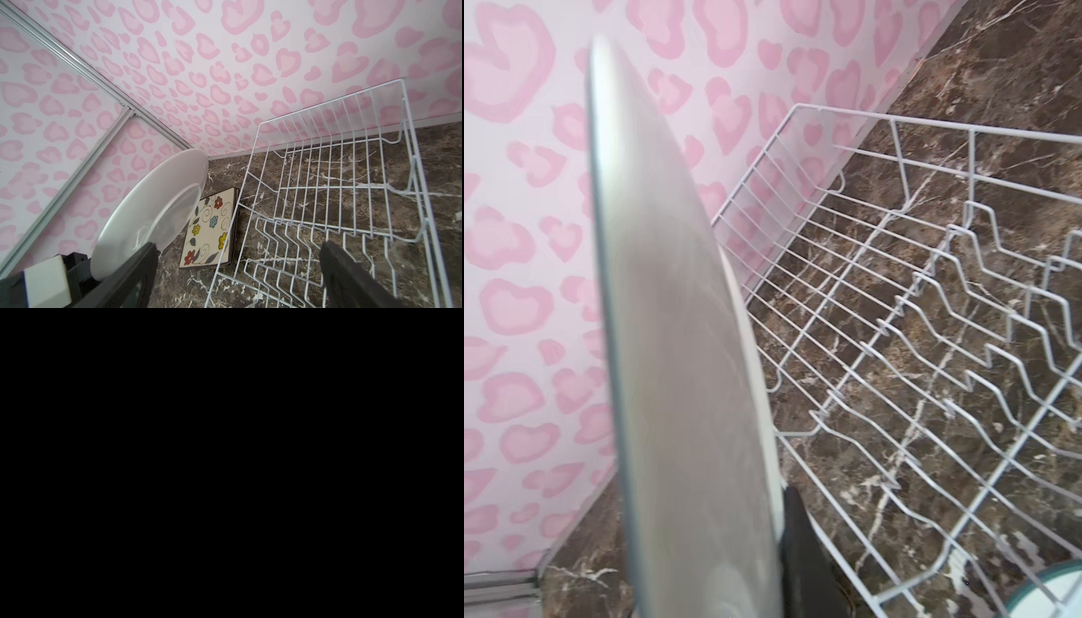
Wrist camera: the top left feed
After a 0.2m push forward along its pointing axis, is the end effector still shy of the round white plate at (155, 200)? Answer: No.
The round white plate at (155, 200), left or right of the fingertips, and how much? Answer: Left 9.4cm.
